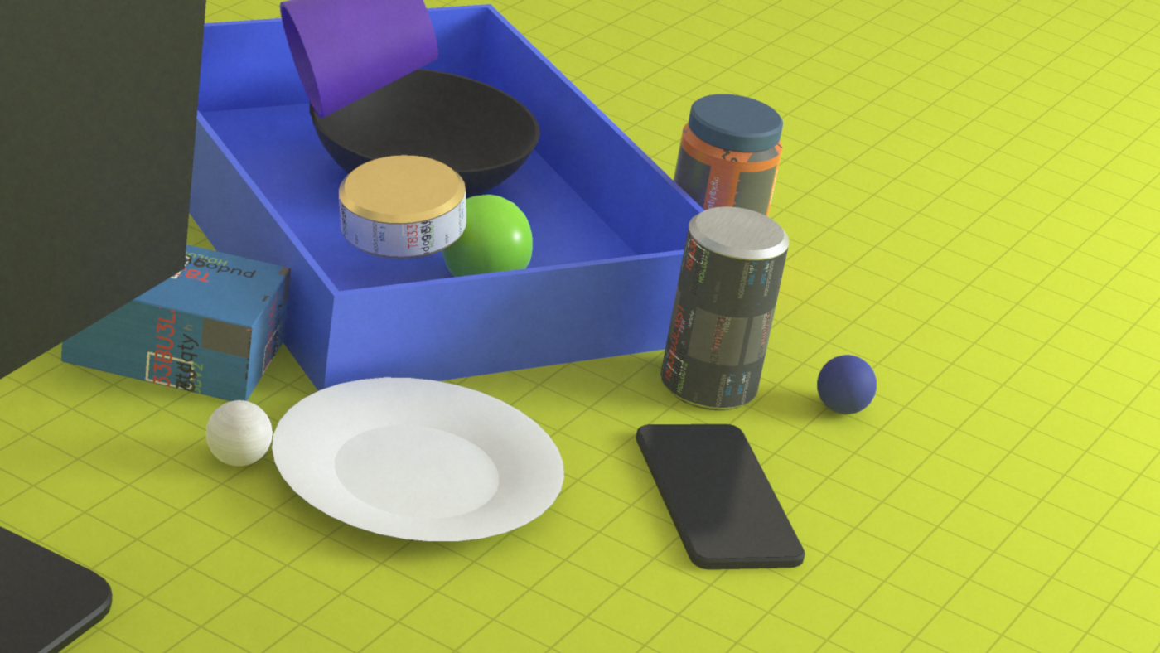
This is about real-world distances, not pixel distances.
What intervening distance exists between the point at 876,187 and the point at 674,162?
6.36 inches

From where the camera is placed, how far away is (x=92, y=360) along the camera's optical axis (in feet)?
5.380

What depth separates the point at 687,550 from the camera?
5.122ft

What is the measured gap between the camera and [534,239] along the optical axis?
6.152 feet

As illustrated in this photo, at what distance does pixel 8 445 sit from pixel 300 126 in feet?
1.618

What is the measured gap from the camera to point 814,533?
160.3cm

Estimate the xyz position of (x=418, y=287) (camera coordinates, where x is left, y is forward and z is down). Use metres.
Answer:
(0.102, 1.645, -0.024)

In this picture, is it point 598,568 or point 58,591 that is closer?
point 58,591

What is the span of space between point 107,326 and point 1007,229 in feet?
2.430

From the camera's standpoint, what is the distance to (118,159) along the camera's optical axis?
1.421 metres

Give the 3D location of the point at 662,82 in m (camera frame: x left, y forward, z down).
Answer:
(-0.069, 2.152, -0.203)

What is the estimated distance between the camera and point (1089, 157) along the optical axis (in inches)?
84.60

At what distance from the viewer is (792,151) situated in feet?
6.805

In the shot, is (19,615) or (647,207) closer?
(19,615)

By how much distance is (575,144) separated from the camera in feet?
6.366

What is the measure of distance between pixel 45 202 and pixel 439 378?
0.385m

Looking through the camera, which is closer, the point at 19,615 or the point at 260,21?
the point at 19,615
